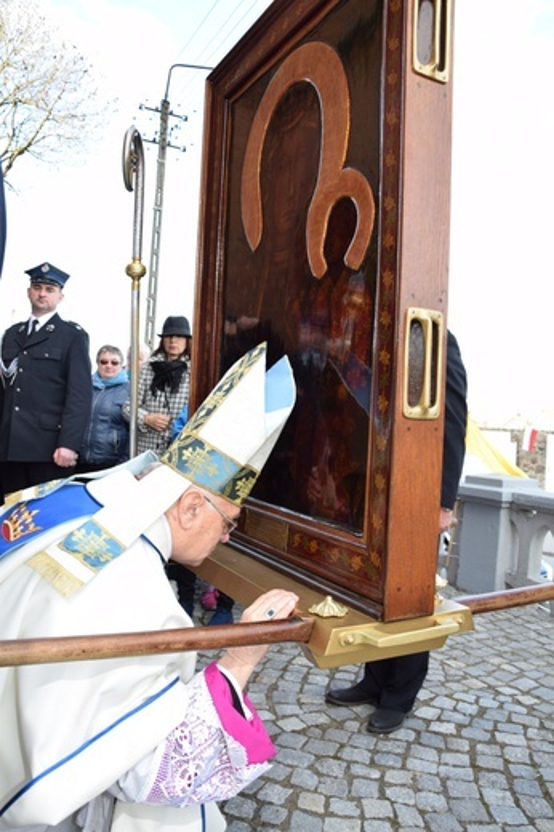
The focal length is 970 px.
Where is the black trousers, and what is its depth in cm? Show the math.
Position in the image: (396, 680)
Opposite edges: (369, 693), (428, 666)
Size in pixels = √((428 − 369)² + (693 − 666)²) = 65 px
Real size ≈ 30.8 cm
Depth = focal length × real size ÷ size in pixels = 970 × 30.8 ÷ 65 = 459.6 cm
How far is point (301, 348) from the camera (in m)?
3.184
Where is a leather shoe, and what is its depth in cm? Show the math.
Position in the image: (351, 696)
Opposite edges: (325, 696), (375, 696)
Size in pixels = 375 − 325 = 50 px
Real size ≈ 24.2 cm
Depth = focal length × real size ÷ size in pixels = 970 × 24.2 ÷ 50 = 469.5 cm
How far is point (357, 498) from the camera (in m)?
2.964
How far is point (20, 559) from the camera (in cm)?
292.0
